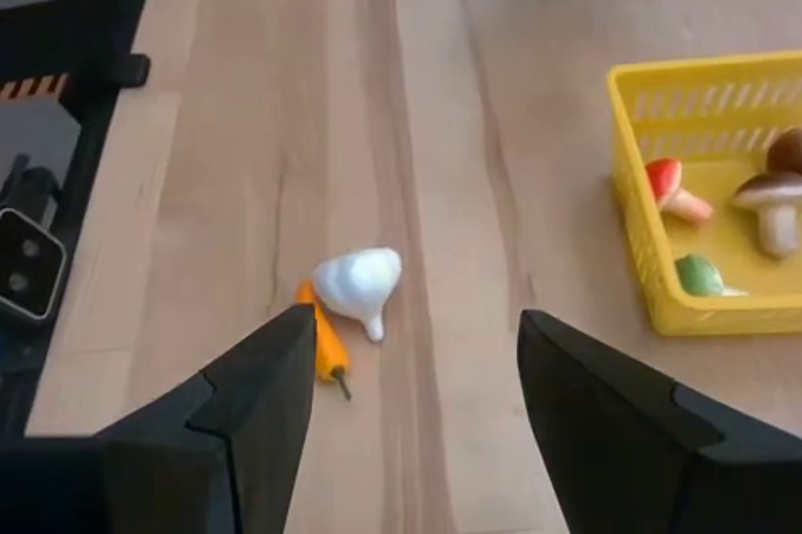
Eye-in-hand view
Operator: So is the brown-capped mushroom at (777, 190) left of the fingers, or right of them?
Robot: right
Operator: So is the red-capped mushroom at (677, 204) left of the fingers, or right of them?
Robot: right
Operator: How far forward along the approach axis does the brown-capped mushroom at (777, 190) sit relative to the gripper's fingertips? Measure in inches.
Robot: 5.0
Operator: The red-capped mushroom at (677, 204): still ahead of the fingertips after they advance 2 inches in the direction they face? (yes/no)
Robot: yes
